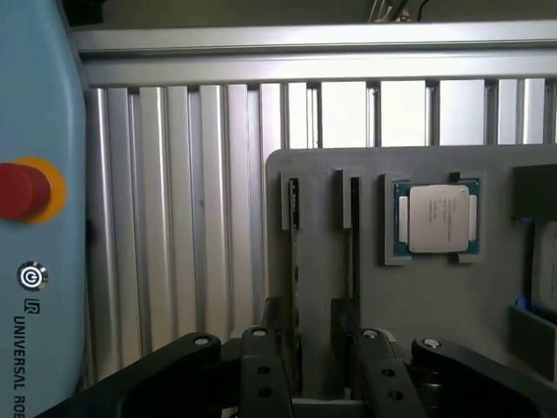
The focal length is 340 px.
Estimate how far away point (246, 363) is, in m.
0.089
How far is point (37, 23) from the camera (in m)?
0.186
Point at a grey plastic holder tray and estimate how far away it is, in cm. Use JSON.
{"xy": [433, 295], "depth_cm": 22.8}
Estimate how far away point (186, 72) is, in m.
0.229
